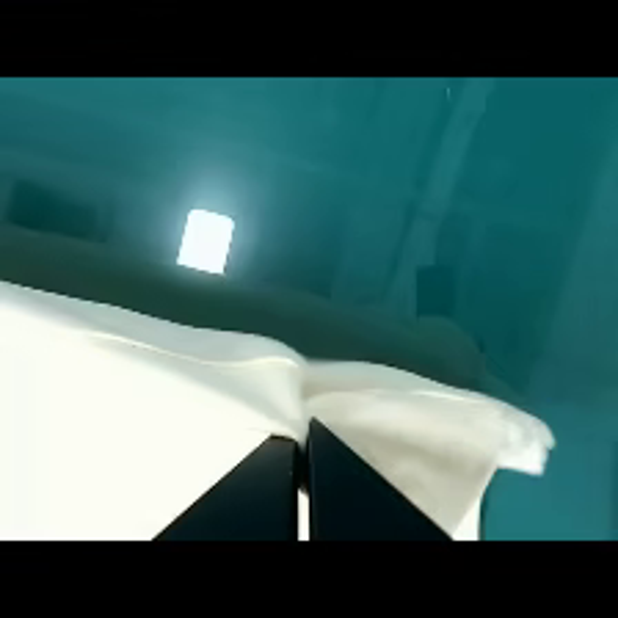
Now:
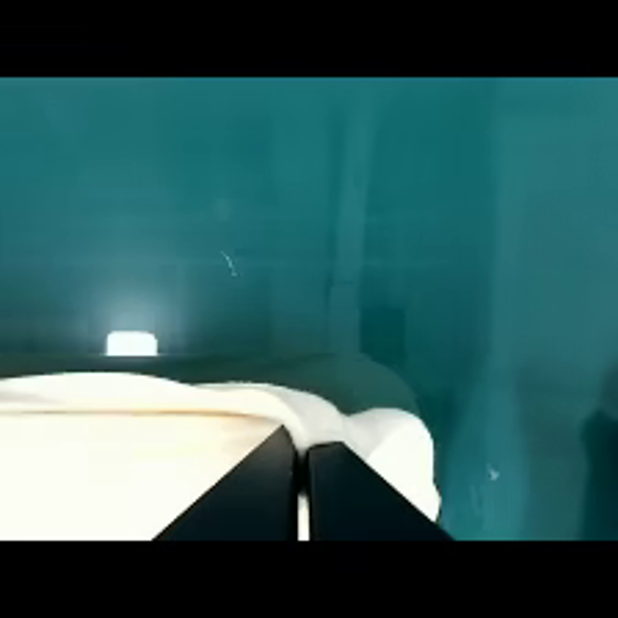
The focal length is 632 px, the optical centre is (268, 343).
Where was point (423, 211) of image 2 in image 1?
out of view
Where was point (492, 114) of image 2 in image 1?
out of view
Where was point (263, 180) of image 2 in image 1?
out of view
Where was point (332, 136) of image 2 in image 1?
out of view
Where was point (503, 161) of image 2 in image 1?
out of view
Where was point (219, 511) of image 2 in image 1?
on the gripper
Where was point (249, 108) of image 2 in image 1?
out of view
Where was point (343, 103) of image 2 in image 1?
out of view
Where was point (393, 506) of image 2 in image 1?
on the gripper
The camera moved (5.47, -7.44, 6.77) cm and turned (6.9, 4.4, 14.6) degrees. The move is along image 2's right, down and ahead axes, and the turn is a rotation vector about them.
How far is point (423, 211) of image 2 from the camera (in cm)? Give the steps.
In image 1: out of view, so can't triangulate
Depth by eye: about 24.1 cm
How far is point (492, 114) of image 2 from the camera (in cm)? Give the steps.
In image 1: out of view, so can't triangulate
Depth by eye: about 24.0 cm
